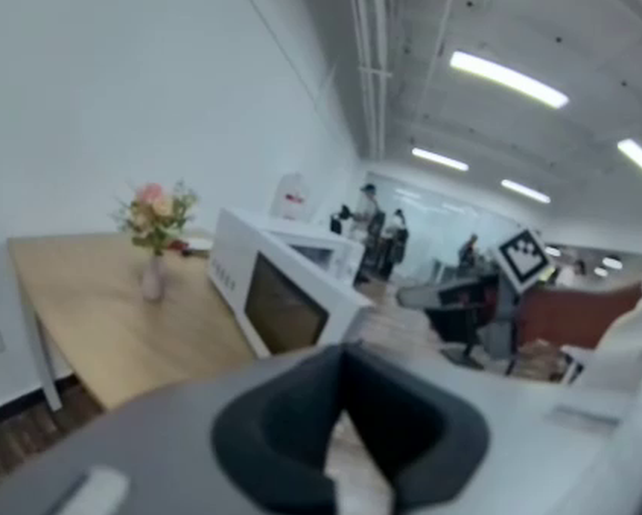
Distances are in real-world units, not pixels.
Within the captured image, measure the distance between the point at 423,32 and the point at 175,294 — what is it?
3.697 metres

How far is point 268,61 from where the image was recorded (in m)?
1.234

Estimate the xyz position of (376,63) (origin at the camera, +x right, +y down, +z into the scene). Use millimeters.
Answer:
(566, -2070, 1907)

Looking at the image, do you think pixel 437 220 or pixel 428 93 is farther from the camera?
pixel 437 220

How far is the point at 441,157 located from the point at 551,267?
5624 millimetres

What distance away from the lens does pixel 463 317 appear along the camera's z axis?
10.16 inches

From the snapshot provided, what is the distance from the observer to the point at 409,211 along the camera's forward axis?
16.696ft

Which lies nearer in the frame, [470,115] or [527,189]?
[470,115]

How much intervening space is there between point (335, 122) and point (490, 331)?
330.0 centimetres

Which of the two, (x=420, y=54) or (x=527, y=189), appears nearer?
(x=420, y=54)

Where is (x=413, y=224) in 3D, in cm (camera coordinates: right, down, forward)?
(216.5, -75.1, 509.5)

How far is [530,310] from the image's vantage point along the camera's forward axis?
0.208 metres

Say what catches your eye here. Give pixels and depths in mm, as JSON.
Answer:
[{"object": "microwave", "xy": [283, 299], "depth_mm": 413}]

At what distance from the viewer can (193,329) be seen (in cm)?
49.9

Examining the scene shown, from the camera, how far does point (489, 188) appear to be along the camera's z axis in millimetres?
4522

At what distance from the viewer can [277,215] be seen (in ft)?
7.017

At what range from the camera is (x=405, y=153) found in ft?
16.465

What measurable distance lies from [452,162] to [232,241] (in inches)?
219.16
